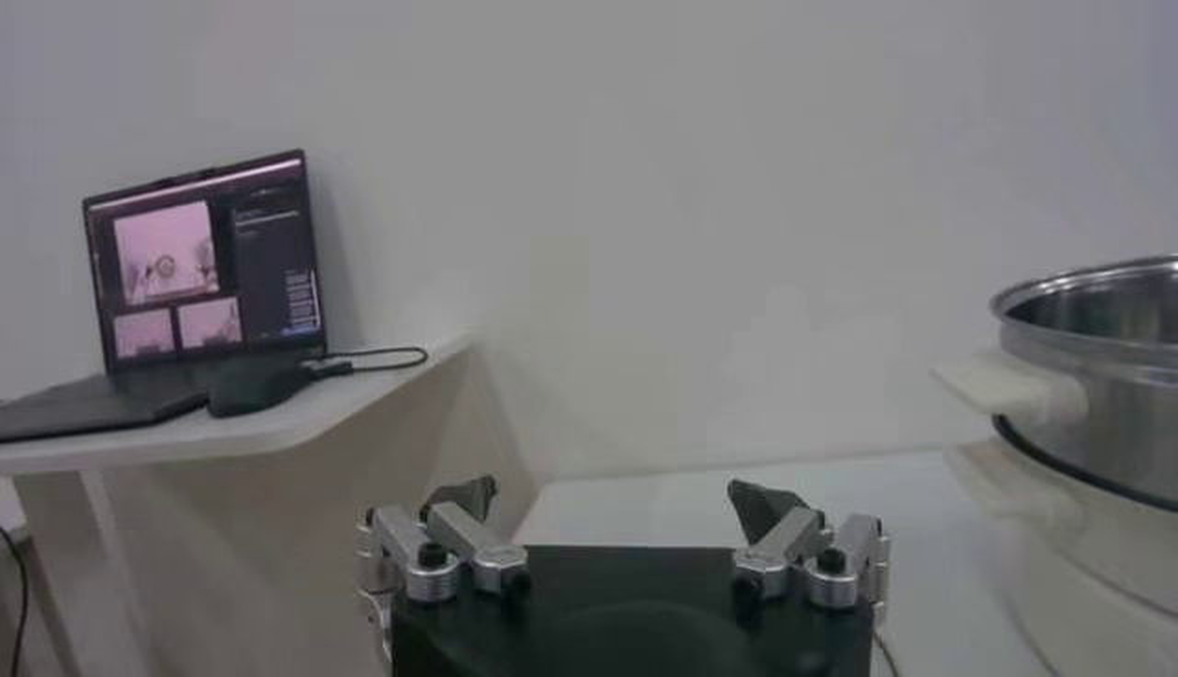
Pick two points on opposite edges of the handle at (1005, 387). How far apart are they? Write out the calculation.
True size ≈ 7.6 cm
Edge pixels: (946, 365), (1082, 416)
Size in pixels = √((1082 − 946)² + (416 − 365)²) = 145 px
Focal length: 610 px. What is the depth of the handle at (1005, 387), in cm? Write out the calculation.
Depth = focal length × true size ÷ size in pixels = 610 × 7.6 ÷ 145 = 32.0 cm
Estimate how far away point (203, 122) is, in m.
0.810
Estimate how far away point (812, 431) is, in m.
0.702
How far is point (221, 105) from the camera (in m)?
0.800
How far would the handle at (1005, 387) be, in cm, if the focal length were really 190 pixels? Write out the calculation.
Depth = focal length × true size ÷ size in pixels = 190 × 7.6 ÷ 145 = 10.0 cm
